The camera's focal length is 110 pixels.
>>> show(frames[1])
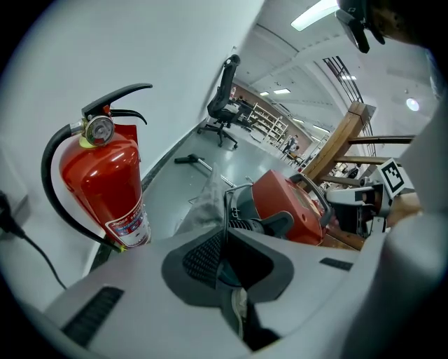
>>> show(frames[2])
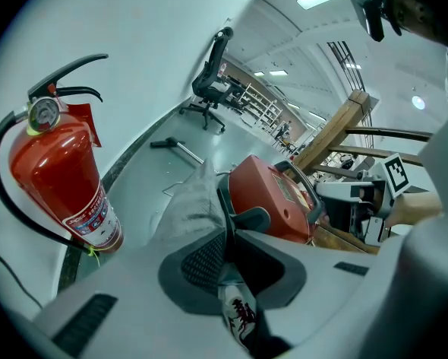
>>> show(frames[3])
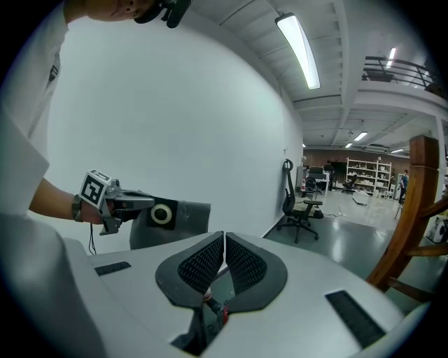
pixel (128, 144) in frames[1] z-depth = 12.9 centimeters
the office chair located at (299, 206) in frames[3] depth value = 124.5 centimeters
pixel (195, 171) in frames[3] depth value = 57.7 centimeters
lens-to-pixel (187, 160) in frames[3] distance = 53.6 centimeters
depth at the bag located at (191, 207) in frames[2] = 12.4 centimeters
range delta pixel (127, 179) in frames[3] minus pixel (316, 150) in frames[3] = -440.5 centimeters
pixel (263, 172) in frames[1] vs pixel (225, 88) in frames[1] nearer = pixel (225, 88) in frames[1]
